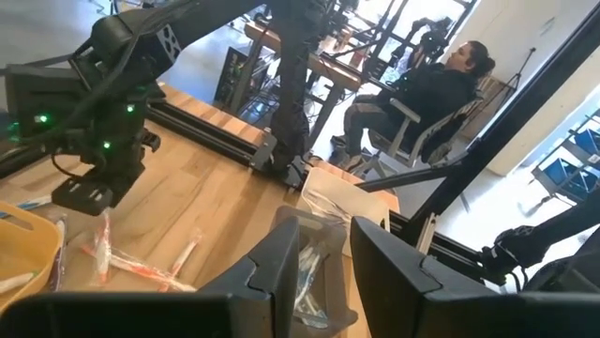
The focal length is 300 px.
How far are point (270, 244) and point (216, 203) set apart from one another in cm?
54.1

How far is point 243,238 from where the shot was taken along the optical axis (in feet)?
1.83

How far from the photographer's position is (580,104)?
374.9 centimetres

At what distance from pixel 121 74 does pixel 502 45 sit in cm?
494.4

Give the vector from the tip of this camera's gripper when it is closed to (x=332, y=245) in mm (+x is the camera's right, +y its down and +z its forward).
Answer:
(47, 119, 463)

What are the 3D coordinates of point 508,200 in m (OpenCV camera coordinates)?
(2.610, 0.359, 3.800)

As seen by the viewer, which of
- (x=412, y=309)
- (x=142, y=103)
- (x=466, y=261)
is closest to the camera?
(x=412, y=309)

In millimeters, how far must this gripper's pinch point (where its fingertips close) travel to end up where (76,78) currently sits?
355

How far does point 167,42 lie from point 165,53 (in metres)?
0.01

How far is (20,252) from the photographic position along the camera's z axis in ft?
1.20

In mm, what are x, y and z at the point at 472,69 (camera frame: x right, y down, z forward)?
(1189, -712, 2105)

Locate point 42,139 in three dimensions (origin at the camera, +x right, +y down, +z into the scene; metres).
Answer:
(-0.277, -0.035, 0.321)

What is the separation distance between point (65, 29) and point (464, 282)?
3503mm

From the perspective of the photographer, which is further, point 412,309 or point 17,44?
point 17,44

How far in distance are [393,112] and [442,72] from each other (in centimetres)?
41.4

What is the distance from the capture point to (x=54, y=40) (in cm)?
239.6

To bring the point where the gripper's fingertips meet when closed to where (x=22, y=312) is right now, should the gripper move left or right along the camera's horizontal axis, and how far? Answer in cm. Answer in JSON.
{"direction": "left", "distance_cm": 4.1}

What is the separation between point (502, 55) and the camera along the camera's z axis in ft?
13.35

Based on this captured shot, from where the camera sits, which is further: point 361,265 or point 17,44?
point 17,44

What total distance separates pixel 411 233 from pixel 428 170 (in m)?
0.17

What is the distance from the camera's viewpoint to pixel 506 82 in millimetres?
4172

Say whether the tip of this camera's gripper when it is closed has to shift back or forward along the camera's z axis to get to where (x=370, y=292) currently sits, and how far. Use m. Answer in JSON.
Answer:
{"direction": "back", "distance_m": 0.025}

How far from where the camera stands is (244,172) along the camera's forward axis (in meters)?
0.70

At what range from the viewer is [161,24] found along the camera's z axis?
0.34 metres

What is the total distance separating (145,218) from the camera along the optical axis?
50.3 centimetres

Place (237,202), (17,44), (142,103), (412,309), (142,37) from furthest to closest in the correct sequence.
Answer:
1. (17,44)
2. (237,202)
3. (142,103)
4. (142,37)
5. (412,309)

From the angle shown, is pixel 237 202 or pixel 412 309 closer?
pixel 412 309
